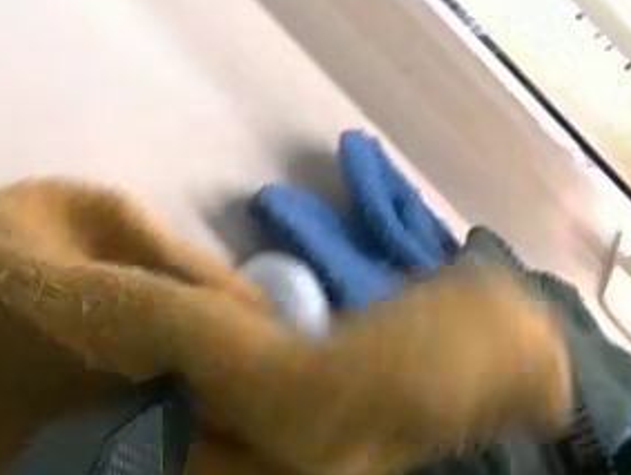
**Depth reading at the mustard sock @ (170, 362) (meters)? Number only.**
0.098

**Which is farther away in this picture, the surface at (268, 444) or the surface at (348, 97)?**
surface at (348, 97)

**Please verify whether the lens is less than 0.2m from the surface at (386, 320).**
Yes

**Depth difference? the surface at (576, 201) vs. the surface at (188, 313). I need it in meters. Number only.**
0.417

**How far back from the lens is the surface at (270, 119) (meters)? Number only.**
0.307

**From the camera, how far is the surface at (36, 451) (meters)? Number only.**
0.077

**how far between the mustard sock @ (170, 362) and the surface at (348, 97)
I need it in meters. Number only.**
0.292

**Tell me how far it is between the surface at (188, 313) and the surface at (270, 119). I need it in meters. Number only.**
0.214

